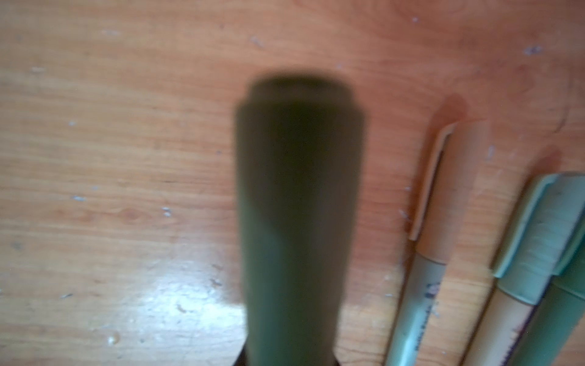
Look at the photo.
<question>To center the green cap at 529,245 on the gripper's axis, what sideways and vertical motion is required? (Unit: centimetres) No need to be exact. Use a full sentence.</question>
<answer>Aligning the claw with the green cap at 529,245 in the gripper's frame takes 11 centimetres to the right and 2 centimetres up.</answer>
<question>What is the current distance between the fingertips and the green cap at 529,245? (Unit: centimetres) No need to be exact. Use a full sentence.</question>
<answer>The green cap at 529,245 is located 11 centimetres from the end effector's fingertips.</answer>
